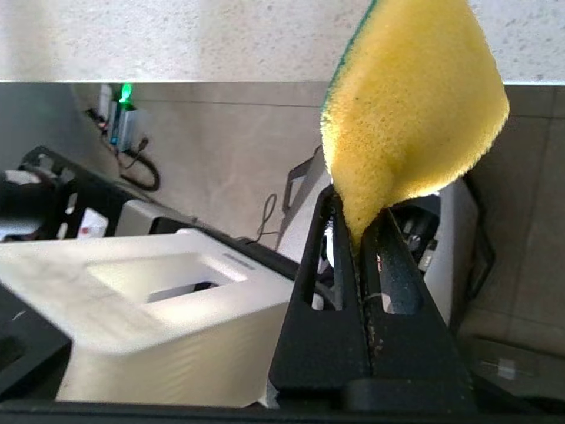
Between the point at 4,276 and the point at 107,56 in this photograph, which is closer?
the point at 4,276

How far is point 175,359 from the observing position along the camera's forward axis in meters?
0.229

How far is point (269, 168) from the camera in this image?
1.425 m

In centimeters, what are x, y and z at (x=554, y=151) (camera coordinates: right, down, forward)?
(69.4, -15.6, 90.3)

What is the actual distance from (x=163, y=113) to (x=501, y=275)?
1398mm

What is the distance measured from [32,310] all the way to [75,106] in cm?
191.1

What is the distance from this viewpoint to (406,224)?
3.190 feet

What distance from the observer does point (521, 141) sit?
3.071ft

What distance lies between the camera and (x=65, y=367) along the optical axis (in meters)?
0.197

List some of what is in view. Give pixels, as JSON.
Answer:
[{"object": "sponge", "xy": [408, 112]}]

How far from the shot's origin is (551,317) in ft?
3.327

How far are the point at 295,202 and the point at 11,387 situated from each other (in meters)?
0.947

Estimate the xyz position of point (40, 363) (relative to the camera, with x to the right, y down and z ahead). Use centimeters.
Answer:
(-11.3, 7.1, 18.7)

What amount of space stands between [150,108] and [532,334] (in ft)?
5.365

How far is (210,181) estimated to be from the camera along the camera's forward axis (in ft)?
5.242

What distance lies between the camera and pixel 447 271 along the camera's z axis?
0.899 meters

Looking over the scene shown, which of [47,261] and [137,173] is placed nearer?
[47,261]

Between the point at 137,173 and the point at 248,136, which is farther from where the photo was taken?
the point at 137,173
